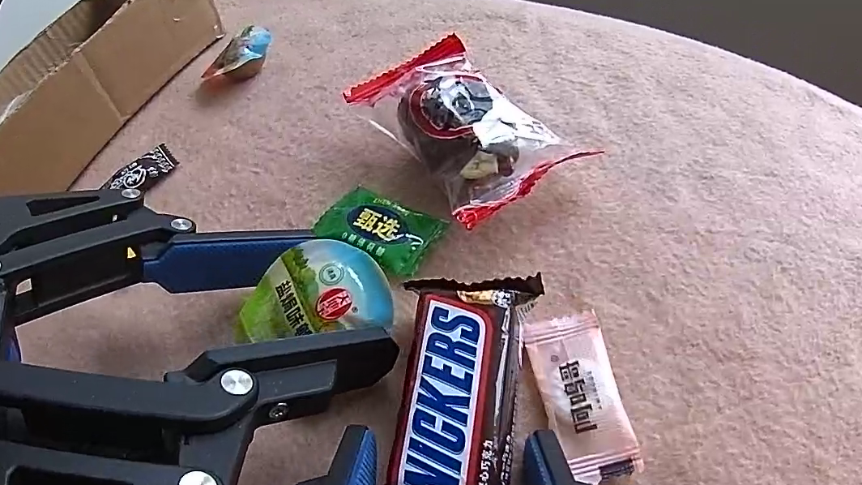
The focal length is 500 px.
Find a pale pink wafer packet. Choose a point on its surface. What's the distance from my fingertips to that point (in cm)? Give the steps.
Where the fingertips would meet: at (447, 454), depth ≈ 12.9 cm
Pale pink wafer packet: at (564, 349), depth ≈ 13.7 cm
Ahead = object depth - fingertip depth = 13.7 - 12.9 = 0.8 cm
Right of the fingertips ≈ 3.3 cm
Down from the fingertips ≈ -2.7 cm
Straight-line distance = √(ahead² + right² + down²) = √(0.8² + 3.3² + (-2.7)²) = 4.3 cm
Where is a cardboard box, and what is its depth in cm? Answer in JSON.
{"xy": [46, 83], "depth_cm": 17.6}
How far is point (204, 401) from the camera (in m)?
0.090
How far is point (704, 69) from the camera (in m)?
0.190
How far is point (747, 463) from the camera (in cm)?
11.3
